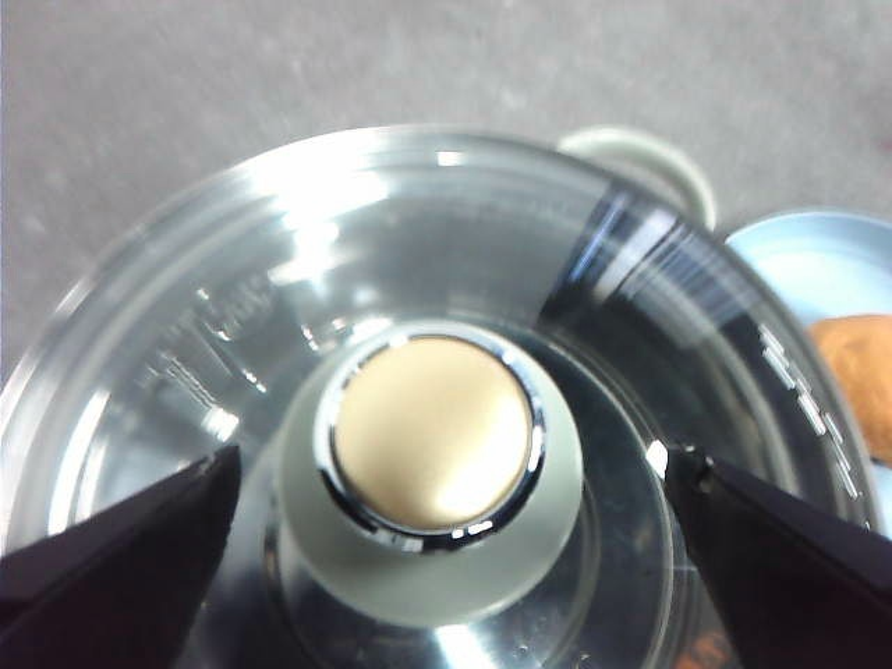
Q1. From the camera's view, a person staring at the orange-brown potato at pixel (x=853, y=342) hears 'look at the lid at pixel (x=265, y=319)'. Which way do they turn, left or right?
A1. left

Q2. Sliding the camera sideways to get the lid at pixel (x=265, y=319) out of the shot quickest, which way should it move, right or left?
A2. right

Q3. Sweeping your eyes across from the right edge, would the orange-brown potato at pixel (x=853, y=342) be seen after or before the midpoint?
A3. before

